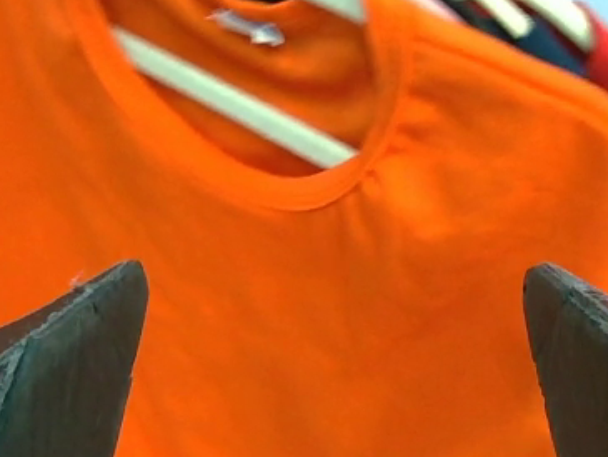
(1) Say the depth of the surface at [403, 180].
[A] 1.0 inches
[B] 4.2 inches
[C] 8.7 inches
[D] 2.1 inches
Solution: C
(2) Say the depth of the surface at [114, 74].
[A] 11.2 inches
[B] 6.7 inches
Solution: A
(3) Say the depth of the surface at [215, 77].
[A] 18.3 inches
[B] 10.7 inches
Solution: B
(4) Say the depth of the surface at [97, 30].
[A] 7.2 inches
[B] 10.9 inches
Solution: B
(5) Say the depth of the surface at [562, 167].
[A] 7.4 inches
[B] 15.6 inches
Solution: A
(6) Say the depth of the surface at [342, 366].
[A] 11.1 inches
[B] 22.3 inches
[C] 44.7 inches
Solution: A
